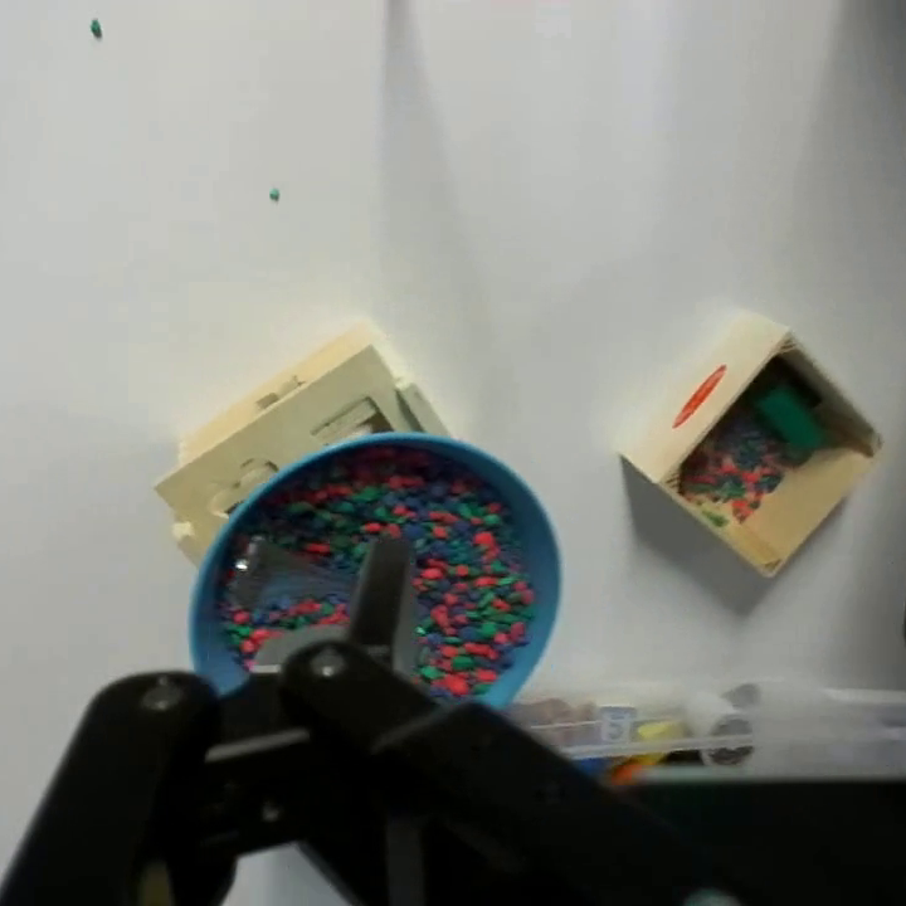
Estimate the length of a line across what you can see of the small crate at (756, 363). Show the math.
Real size ≈ 14.6 cm
Edges: (687, 377), (832, 507)
Size in the image = √((832 − 687)² + (507 − 377)²) = 195 px
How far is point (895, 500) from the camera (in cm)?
75.6
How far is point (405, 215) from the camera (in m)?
0.560
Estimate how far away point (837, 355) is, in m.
0.687
